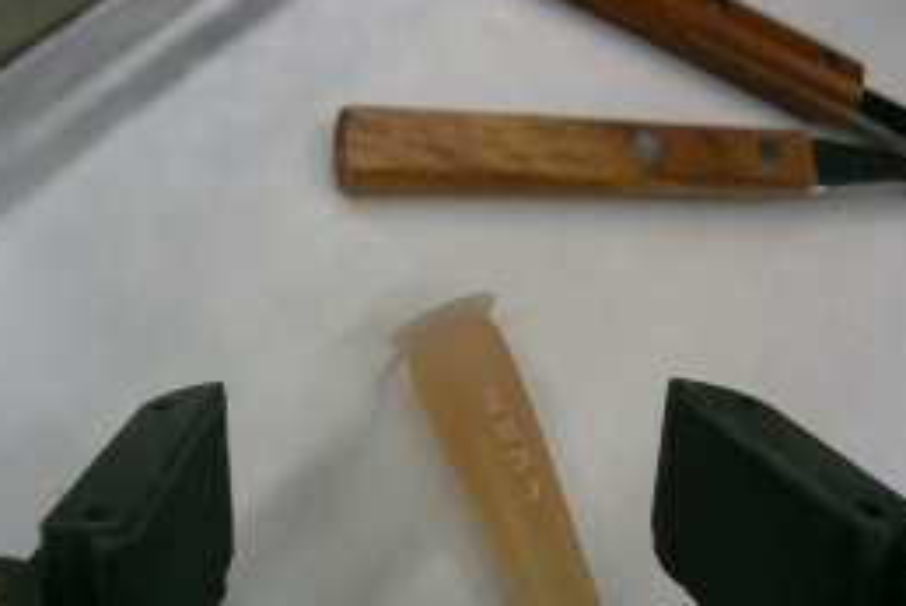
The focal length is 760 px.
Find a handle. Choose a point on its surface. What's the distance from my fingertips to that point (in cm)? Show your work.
Where the fingertips would meet: pixel (449, 432), depth ≈ 11.4 cm
Handle: pixel (425, 152), depth ≈ 14.6 cm
Forward = object depth - fingertip depth = 14.6 - 11.4 = 3.2 cm
Right of the fingertips ≈ -0.2 cm
Down from the fingertips ≈ -5.2 cm
Distance = sqrt(forward^2 + right^2 + down^2) = sqrt(3.2^2 + (-0.2)^2 + (-5.2)^2) = 6.1 cm
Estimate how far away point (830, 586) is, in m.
0.070
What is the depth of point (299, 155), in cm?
15.4
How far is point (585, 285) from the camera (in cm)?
15.5
